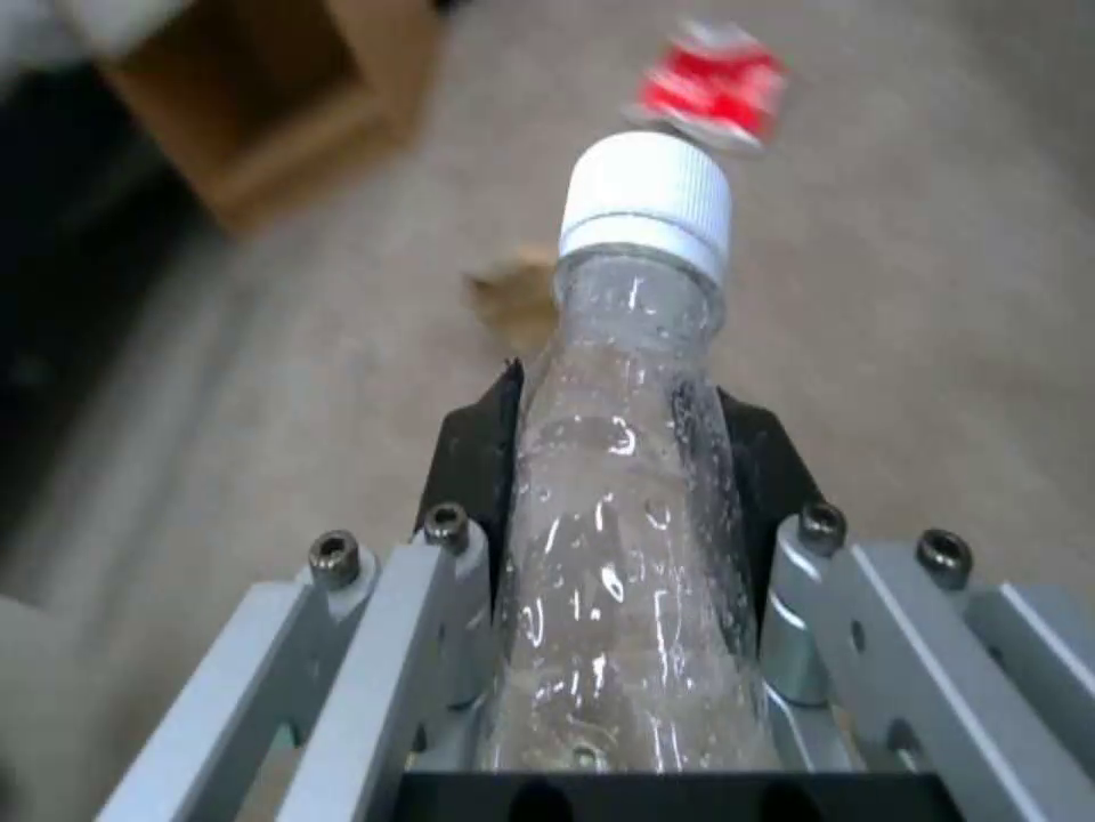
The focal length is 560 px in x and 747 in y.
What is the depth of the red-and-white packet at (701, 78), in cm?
63.1
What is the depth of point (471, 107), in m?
0.87
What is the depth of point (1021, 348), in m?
0.35
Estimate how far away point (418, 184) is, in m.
0.82
